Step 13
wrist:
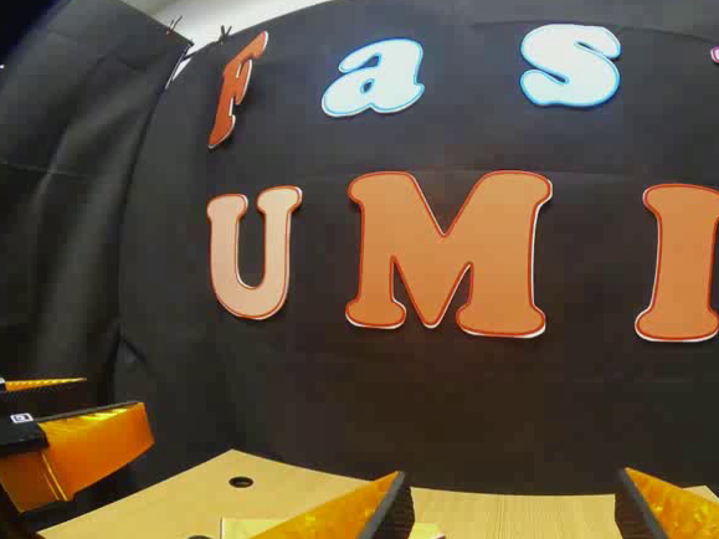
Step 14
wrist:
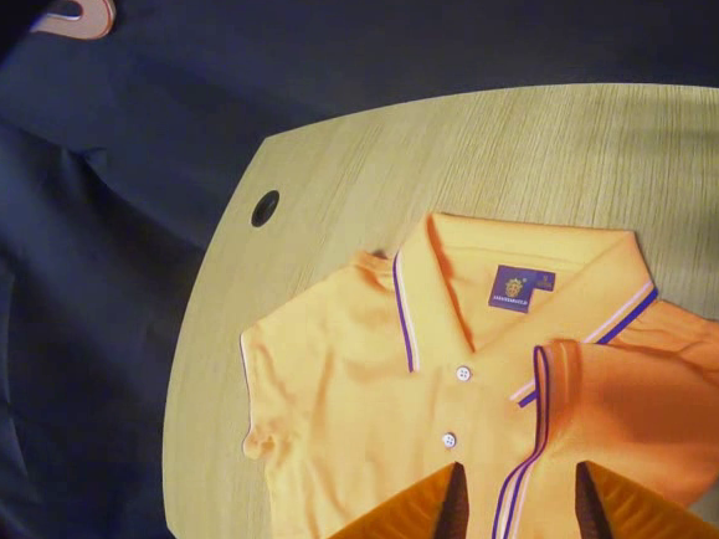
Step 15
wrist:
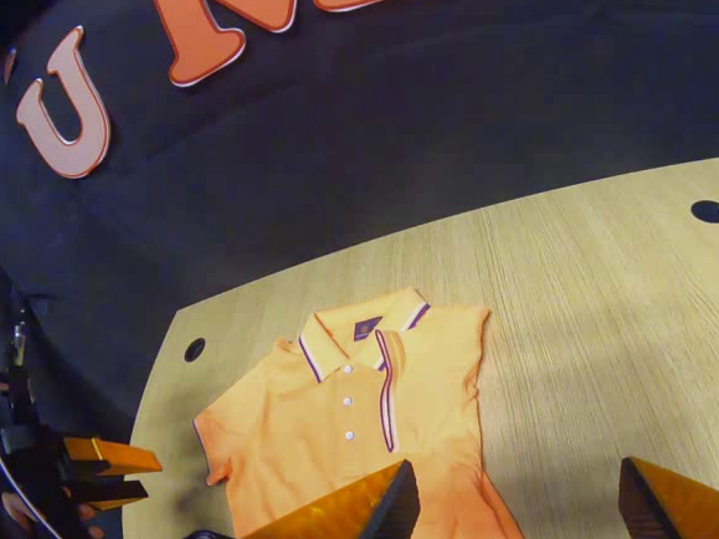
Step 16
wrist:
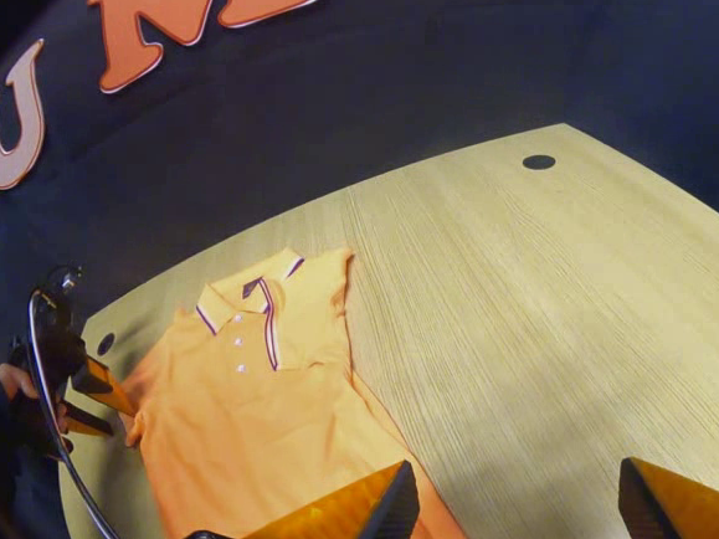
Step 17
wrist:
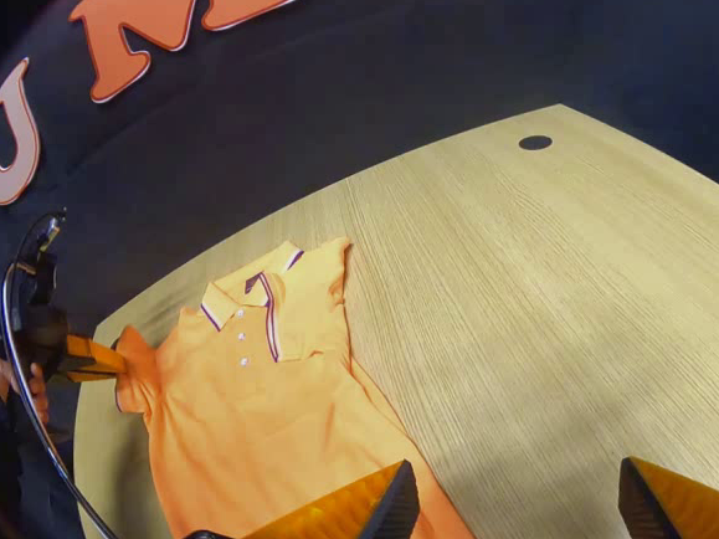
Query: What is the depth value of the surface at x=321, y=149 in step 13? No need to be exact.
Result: About 788 millimeters
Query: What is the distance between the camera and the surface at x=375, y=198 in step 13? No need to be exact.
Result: About 722 millimeters
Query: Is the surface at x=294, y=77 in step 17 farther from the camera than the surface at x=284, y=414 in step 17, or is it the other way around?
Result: The surface at x=294, y=77 in step 17
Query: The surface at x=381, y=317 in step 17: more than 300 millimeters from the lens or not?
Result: Yep
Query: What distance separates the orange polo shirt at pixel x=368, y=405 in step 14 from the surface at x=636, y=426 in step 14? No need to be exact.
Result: About 182 millimeters
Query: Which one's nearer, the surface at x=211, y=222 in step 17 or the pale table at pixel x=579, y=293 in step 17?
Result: The pale table at pixel x=579, y=293 in step 17
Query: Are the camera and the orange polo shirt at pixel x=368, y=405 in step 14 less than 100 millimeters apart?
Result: Nope
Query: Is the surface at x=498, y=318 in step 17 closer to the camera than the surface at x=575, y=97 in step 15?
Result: Yep
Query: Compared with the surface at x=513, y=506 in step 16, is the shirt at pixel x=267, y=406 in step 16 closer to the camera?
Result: Nope
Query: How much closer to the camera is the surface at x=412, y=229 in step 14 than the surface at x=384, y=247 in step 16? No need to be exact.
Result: 211 millimeters
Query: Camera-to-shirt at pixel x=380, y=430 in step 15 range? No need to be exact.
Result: About 364 millimeters
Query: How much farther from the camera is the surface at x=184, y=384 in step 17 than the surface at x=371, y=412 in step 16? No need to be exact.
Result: 144 millimeters
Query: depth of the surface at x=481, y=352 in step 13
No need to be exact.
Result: About 635 millimeters
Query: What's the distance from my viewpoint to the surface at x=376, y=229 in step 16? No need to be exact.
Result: About 573 millimeters
